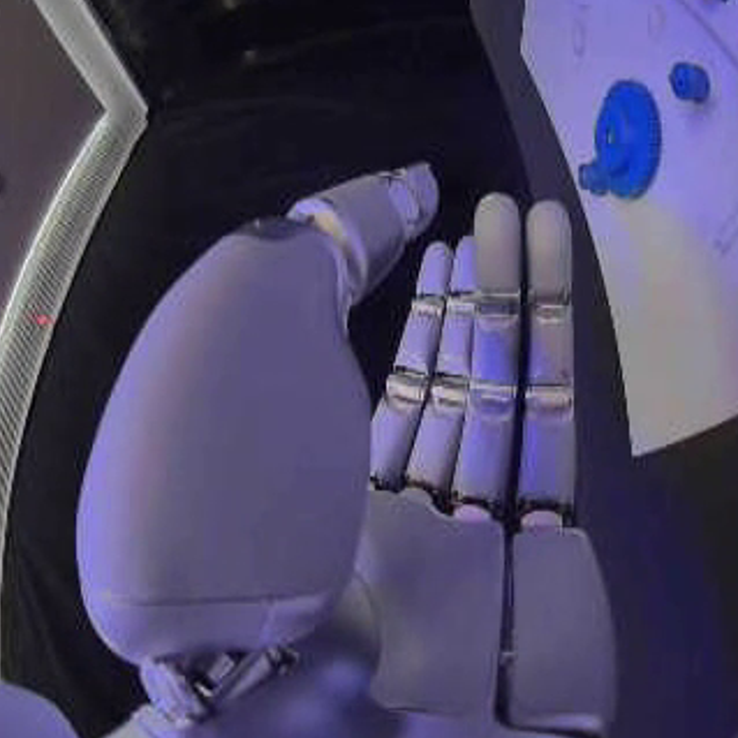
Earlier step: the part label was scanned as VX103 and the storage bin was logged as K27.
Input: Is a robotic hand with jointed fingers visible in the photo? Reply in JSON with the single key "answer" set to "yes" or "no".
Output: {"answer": "yes"}
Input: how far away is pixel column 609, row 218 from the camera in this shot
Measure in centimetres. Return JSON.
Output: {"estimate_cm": 18.8}
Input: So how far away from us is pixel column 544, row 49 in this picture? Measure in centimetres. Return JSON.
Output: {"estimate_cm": 23.8}
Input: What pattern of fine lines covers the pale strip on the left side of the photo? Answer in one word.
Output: Ridged
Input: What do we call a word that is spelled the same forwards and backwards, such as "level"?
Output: A word that reads the same in both directions is called a palindrome.
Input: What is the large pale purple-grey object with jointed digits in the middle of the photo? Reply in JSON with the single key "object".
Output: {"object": "robotic hand"}
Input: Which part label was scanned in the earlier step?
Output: The label was VX103.
